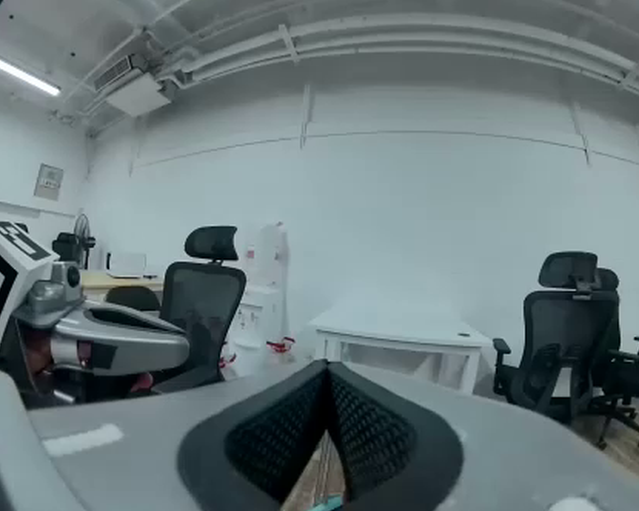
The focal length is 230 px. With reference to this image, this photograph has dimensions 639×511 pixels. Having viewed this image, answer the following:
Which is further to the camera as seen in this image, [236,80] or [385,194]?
[236,80]

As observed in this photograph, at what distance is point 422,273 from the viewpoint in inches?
58.37

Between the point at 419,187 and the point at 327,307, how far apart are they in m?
1.090

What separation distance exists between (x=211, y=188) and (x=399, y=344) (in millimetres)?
2058

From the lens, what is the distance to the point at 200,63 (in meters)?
1.570

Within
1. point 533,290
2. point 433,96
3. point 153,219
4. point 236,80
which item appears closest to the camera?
point 533,290

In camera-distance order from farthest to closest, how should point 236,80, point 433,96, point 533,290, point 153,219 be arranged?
point 153,219 > point 236,80 > point 433,96 > point 533,290

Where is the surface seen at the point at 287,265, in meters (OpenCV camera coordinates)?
(-0.252, 0.078, 1.794)

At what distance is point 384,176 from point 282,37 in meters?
1.296

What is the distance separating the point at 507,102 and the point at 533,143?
40.0 cm

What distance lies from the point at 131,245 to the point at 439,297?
10.951 ft

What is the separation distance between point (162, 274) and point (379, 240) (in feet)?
7.319

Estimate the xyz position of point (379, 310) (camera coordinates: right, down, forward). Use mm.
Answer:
(408, 375, 1534)

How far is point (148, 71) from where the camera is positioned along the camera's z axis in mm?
1745

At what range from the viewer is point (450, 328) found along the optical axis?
1.094m

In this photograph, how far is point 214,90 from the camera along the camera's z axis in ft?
7.173

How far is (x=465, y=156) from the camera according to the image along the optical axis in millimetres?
1409

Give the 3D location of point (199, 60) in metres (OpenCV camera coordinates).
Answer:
(-1.068, -1.693, 1.545)

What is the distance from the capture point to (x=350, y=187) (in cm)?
166.6

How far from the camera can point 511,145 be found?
1.296 meters

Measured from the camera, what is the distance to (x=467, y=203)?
140.1 cm

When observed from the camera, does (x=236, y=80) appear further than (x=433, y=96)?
Yes

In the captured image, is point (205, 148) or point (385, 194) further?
point (205, 148)
